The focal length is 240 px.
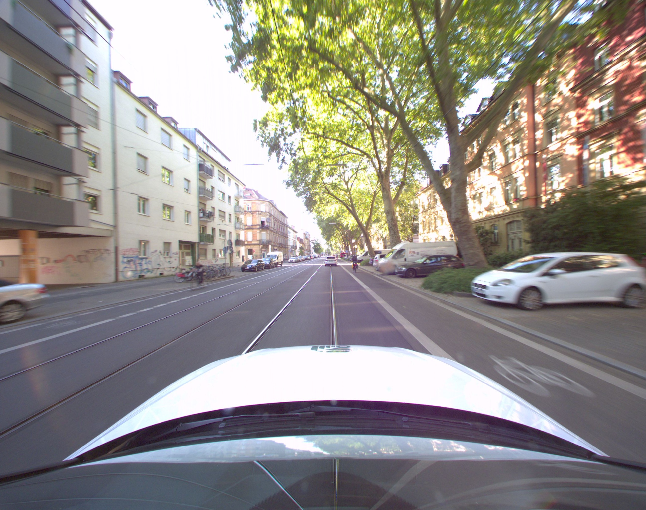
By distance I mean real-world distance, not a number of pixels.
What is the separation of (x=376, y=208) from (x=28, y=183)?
42.2 m

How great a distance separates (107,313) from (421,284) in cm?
1216

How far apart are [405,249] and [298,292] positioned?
11.0m

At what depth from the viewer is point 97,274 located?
55.0 ft

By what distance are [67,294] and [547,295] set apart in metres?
19.5

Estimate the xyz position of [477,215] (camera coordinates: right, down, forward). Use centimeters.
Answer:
(1655, -415, 2670)

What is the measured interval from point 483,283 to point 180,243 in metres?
26.4

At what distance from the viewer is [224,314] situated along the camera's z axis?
660 centimetres

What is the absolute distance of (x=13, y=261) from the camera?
54.9ft

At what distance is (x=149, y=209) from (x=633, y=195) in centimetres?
3047

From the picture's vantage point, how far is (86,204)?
13.6 meters

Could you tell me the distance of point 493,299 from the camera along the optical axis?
6751mm

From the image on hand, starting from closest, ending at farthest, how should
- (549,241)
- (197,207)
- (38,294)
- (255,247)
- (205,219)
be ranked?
(38,294), (549,241), (197,207), (205,219), (255,247)

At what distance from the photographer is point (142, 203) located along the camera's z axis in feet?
65.4

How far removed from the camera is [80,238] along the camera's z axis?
16658 millimetres

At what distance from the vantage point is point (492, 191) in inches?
958

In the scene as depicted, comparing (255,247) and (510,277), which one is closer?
(510,277)

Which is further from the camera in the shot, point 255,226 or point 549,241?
point 255,226

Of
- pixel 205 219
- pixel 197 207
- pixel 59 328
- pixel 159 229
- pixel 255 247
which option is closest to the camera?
pixel 59 328

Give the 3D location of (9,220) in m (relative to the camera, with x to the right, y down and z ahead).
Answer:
(-14.68, -1.51, 11.15)

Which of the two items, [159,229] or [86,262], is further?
[159,229]

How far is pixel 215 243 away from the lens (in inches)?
1262

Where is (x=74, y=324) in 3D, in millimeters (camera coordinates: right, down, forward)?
(-6716, 1855, 6426)
